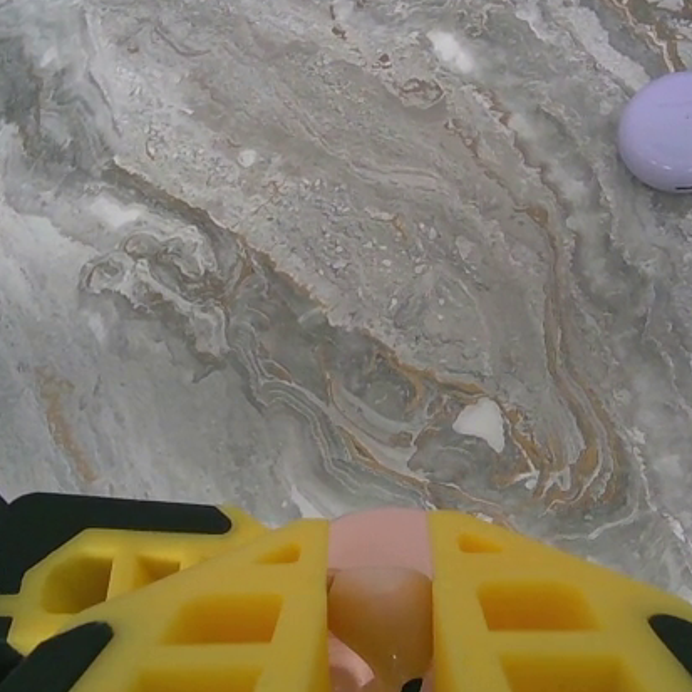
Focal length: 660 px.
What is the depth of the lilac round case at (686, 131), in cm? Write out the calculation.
Physical size ≈ 4.8 cm
Endpoints: (686, 72), (686, 191)
Size in pixels = 191 - 72 = 119 px
Distance = focal length * physical size / size in pixels = 660 * 4.8 / 119 = 26.6 cm
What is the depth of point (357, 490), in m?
0.267
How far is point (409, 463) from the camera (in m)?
0.264
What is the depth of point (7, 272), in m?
0.365
